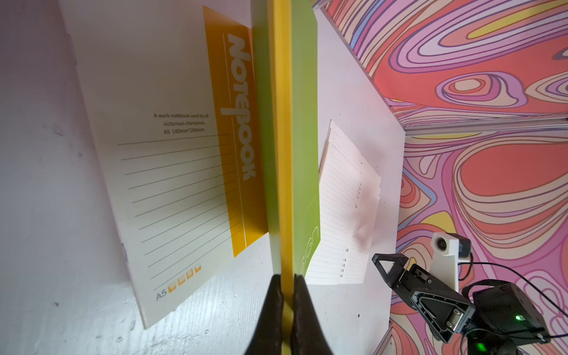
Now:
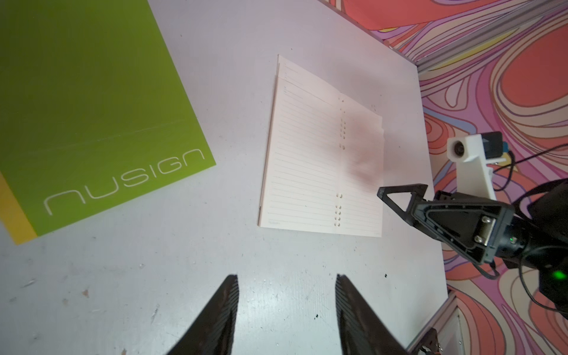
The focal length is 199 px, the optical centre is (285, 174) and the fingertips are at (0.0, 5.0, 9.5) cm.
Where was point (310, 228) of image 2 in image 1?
[324, 281]
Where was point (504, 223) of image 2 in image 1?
[467, 317]
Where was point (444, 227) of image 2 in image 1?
[428, 309]
